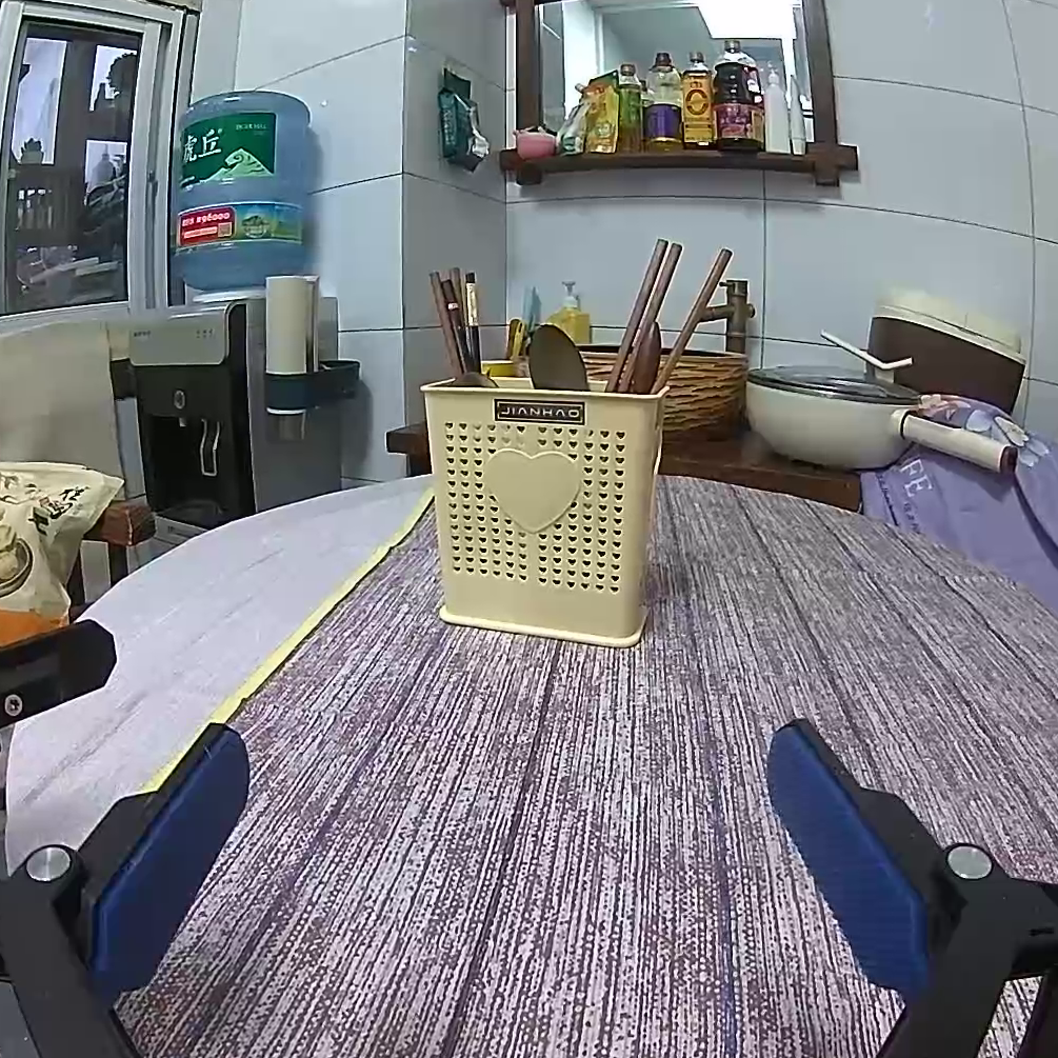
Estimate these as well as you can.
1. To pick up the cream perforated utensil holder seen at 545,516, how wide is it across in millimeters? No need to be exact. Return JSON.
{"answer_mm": 133}
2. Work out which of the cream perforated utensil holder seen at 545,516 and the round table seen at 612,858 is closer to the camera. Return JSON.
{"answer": "round table"}
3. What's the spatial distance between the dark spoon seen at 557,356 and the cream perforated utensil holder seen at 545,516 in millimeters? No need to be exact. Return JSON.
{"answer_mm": 107}
